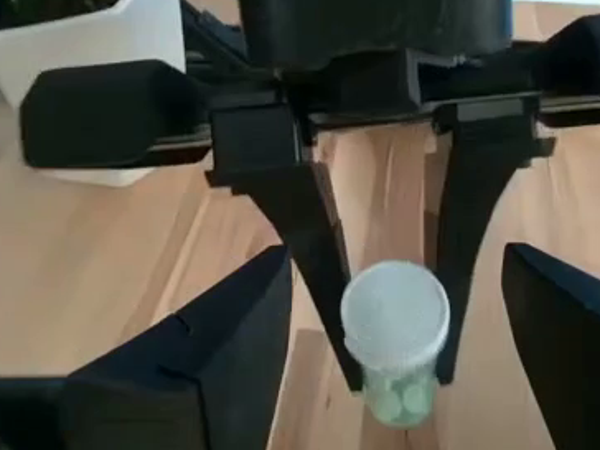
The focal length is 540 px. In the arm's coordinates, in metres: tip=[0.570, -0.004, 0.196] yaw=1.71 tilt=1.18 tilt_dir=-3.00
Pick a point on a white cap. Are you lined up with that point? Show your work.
White cap: at (394, 302)
Going straight down, the gripper lands at: (401, 323)
Gap right in the picture ≈ -0.001 m
Gap up in the picture ≈ 0.005 m
Picture right, in the arm's axes = (cos(yaw), sin(yaw)) = (cos(1.71), sin(1.71)) = (-0.139, 0.990)
Picture up, in the arm's axes = (-sin(yaw), cos(yaw)) = (-0.990, -0.139)
Move = gap right · picture right + gap up · picture up = -0.001 · (-0.139, 0.990) + 0.005 · (-0.990, -0.139) = (-0.005, -0.002) m
Goal = tip + move = (0.570, -0.004) + (-0.005, -0.002) = (0.565, -0.006) m
Distance to move = √((-0.005)² + (-0.002)²) = 0.005 m
Lined up (within 0.02 m)? 0.005 < 0.02, so yes
